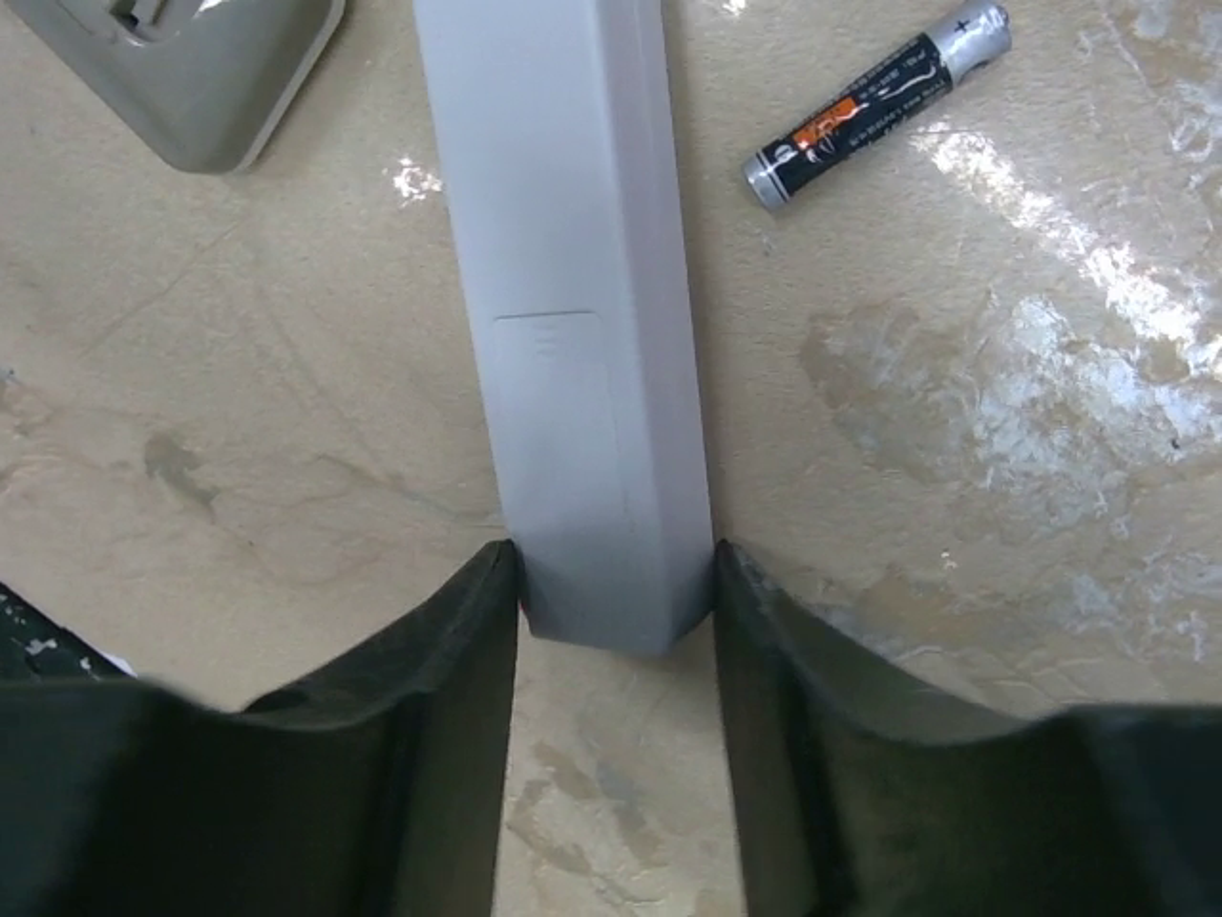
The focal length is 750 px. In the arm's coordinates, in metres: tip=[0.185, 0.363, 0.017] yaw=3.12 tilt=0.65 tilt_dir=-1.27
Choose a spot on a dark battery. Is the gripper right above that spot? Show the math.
Dark battery: pixel (877, 106)
Going straight down, the gripper lands at: (619, 560)
Offset right in the image ≈ 0.042 m
Offset up in the image ≈ 0.080 m
Image right, in the arm's axes = (cos(yaw), sin(yaw)) = (cos(3.12), sin(3.12)) = (-1.000, 0.022)
Image up, in the arm's axes = (-sin(yaw), cos(yaw)) = (-0.022, -1.000)
Move = offset right × image right + offset up × image up = 0.042 × (-1.000, 0.022) + 0.080 × (-0.022, -1.000) = (-0.044, -0.079) m
Goal = tip + move = (0.185, 0.363) + (-0.044, -0.079) = (0.141, 0.284) m
Distance to move = √((-0.044)² + (-0.079)²) = 0.090 m
Lined up (within 0.02 m)? 0.090 ≥ 0.02, so no
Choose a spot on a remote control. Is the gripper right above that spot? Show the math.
Remote control: pixel (573, 287)
Going straight down, the gripper lands at: (619, 560)
Offset right in the image ≈ -0.002 m
Offset up in the image ≈ 0.053 m
Image right, in the arm's axes = (cos(yaw), sin(yaw)) = (cos(3.12), sin(3.12)) = (-1.000, 0.022)
Image up, in the arm's axes = (-sin(yaw), cos(yaw)) = (-0.022, -1.000)
Move = offset right × image right + offset up × image up = -0.002 × (-1.000, 0.022) + 0.053 × (-0.022, -1.000) = (0.001, -0.053) m
Goal = tip + move = (0.185, 0.363) + (0.001, -0.053) = (0.186, 0.310) m
Distance to move = √(0.001² + (-0.053)²) = 0.053 m
Lined up (within 0.02 m)? 0.053 ≥ 0.02, so no
